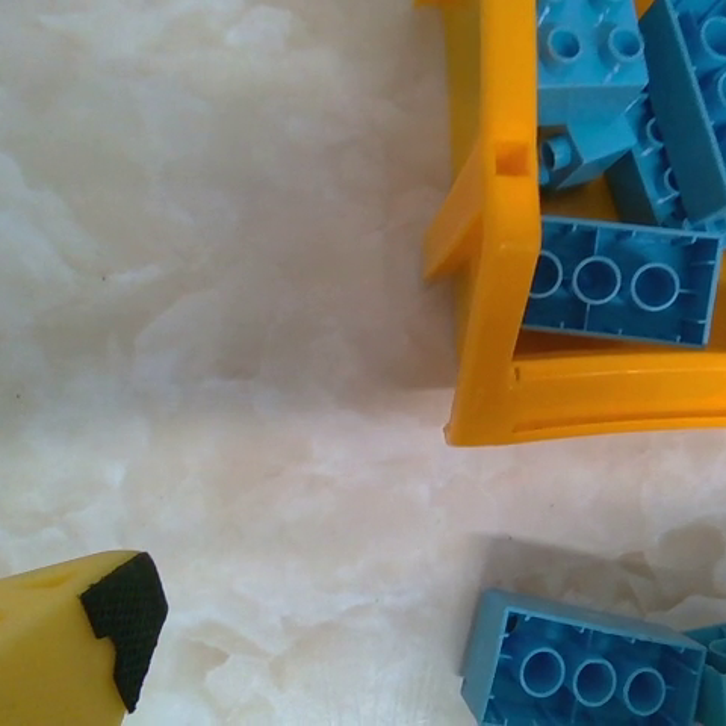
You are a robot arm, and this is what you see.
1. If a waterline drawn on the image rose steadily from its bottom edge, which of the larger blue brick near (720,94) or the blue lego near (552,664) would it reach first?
the blue lego
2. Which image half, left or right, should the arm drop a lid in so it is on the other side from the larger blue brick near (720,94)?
left
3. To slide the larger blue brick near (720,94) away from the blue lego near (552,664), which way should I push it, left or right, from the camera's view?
right
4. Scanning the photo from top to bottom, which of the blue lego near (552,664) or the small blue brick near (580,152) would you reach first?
the small blue brick
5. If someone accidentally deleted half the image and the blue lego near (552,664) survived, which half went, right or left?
left
